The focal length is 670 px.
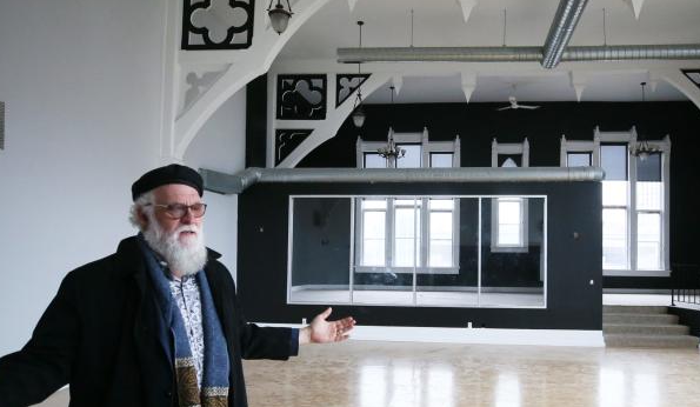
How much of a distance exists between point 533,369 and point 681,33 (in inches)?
239

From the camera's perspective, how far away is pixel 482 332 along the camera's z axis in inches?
427

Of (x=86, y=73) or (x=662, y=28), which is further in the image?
(x=662, y=28)

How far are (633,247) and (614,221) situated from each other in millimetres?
712

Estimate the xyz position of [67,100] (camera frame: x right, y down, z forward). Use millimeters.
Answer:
(-2706, -997, 6793)

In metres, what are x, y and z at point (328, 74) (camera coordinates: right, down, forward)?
(-0.36, -2.31, 12.07)

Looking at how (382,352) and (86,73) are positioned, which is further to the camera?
(382,352)

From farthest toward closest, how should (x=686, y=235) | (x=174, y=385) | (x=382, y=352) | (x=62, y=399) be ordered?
(x=686, y=235) → (x=382, y=352) → (x=62, y=399) → (x=174, y=385)

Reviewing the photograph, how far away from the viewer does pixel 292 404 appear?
636 cm

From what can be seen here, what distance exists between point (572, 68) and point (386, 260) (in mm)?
4668

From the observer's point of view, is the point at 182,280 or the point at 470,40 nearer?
the point at 182,280

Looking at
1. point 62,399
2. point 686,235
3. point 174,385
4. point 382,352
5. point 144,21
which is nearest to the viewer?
point 174,385

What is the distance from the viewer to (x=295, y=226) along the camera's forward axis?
38.9 ft

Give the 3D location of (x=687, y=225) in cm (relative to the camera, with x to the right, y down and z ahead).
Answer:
(760, 49, 1430)

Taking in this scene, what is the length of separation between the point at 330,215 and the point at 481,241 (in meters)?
2.69

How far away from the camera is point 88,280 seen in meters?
1.81

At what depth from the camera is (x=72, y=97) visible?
270 inches

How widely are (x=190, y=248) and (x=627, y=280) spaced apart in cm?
1423

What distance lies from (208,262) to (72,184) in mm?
5400

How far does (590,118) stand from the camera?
48.4ft

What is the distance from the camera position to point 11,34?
606 cm

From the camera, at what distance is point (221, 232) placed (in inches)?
443

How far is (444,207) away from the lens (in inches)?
450
